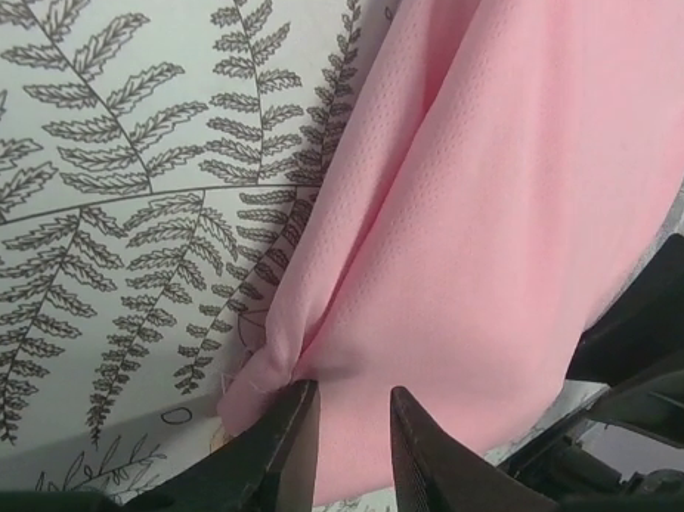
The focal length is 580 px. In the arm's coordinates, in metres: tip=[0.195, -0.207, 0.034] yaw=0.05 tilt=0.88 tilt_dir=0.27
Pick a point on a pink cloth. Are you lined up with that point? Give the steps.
Pink cloth: at (538, 102)
Spot straight below the gripper: (335, 386)
Gap right in the image ~ 0.068 m
Gap up in the image ~ 0.058 m
Image right, in the arm's axes = (cos(yaw), sin(yaw)) = (cos(0.05), sin(0.05)) = (0.999, 0.050)
Image up, in the arm's axes = (-sin(yaw), cos(yaw)) = (-0.050, 0.999)
Move = gap right * image right + gap up * image up = 0.068 * (0.999, 0.050) + 0.058 * (-0.050, 0.999) = (0.065, 0.061) m
Goal = tip + move = (0.195, -0.207) + (0.065, 0.061) = (0.260, -0.146) m
Distance to move = sqrt(0.065**2 + 0.061**2) = 0.089 m
Lined up (within 0.02 m)? 0.089 >= 0.02, so no
